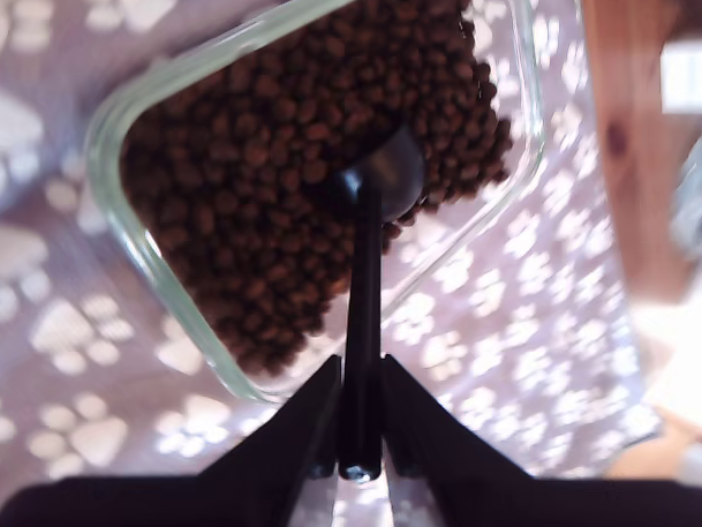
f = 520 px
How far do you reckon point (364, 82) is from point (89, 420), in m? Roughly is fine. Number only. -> 0.17
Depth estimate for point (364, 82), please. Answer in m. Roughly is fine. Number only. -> 0.21
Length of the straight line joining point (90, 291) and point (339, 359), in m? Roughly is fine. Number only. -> 0.12
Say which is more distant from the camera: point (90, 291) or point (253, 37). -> point (90, 291)
